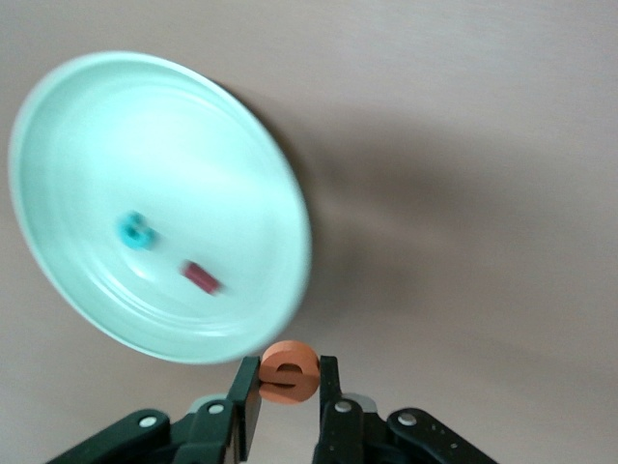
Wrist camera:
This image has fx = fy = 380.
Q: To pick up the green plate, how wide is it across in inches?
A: 7.8 inches.
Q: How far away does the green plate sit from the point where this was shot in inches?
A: 9.6 inches.
